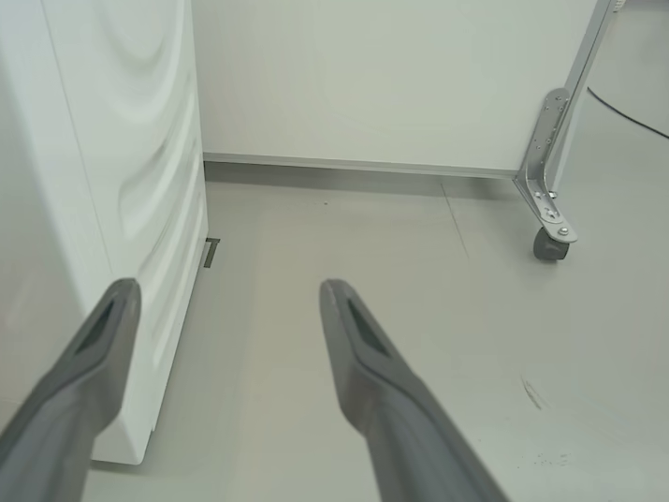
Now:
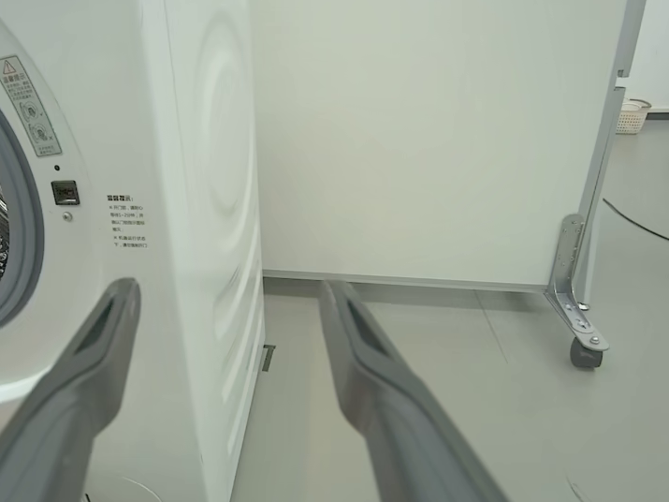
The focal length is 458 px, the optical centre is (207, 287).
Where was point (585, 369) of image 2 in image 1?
[548, 262]
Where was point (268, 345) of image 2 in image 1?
[210, 238]
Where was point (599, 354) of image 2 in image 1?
[565, 246]
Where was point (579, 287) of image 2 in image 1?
[551, 174]
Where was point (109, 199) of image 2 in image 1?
out of view
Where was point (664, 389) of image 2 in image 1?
[625, 285]
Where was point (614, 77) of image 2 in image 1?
out of view
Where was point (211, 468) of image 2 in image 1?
[126, 391]
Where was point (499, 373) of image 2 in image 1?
[457, 268]
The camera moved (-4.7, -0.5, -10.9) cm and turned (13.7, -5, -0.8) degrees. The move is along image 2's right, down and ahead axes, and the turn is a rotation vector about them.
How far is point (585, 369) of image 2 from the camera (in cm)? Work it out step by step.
Same point in image 1: (548, 262)
Lens distortion: too large to triangulate
Estimated depth: about 79.5 cm
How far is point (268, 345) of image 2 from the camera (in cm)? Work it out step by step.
Same point in image 1: (210, 238)
Lens distortion: small
Without the rotation = (210, 238) rotated by (-13.7, 5, 0.8) degrees = (250, 348)
Shift in x = 250 - 268 = -18 px
Pixels from centre = 250 - 207 = 43 px
Depth = (focal length * move right - pixels from centre * move ahead) / shift = (458 * (-4.7) - 43 * (-10.9)) / (-18) = (-2152.6 - (-468.7)) / (-18) = -1683.9 / (-18) = 93.6 cm
